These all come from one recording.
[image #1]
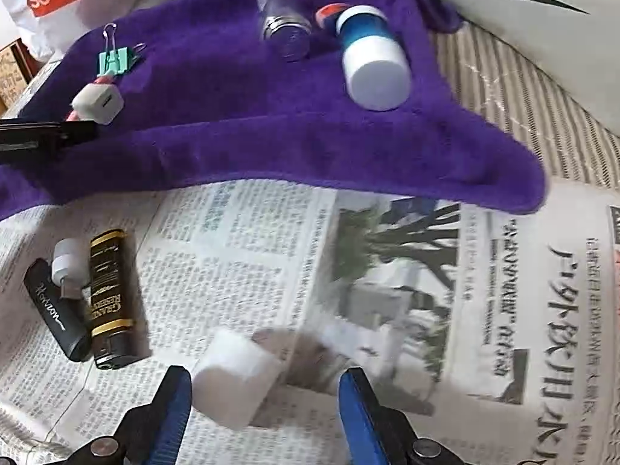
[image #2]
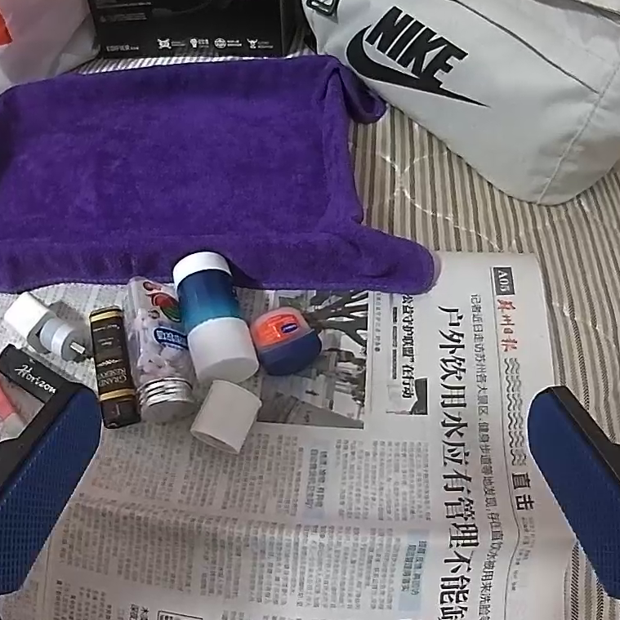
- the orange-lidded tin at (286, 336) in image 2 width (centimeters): 3.5
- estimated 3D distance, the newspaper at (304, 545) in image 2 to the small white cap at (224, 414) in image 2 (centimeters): 7.7
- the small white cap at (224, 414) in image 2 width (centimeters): 2.8
